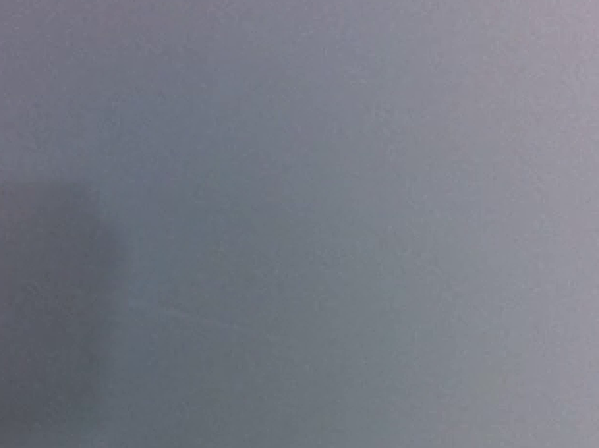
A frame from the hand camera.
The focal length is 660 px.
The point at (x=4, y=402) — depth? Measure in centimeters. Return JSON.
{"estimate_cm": 13.7}
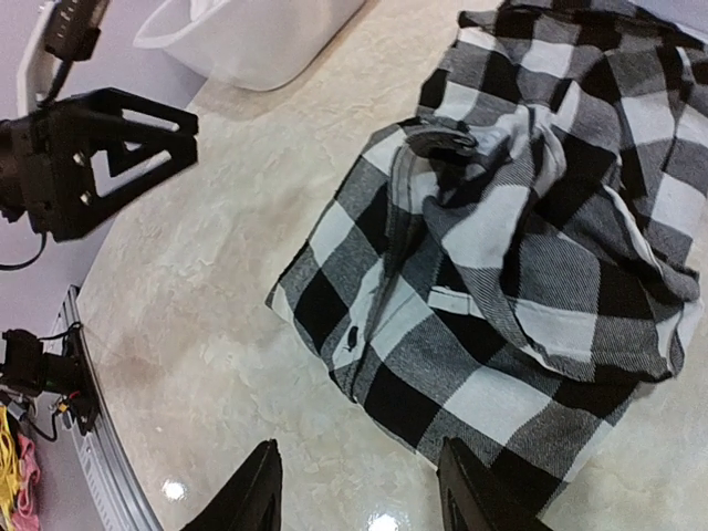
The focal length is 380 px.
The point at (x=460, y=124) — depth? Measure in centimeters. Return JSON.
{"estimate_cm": 26.8}
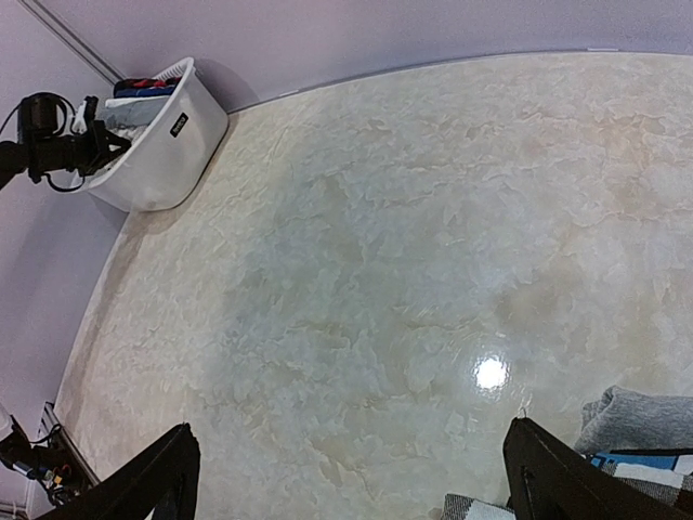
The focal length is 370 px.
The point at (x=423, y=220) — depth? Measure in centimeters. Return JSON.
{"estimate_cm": 35.1}
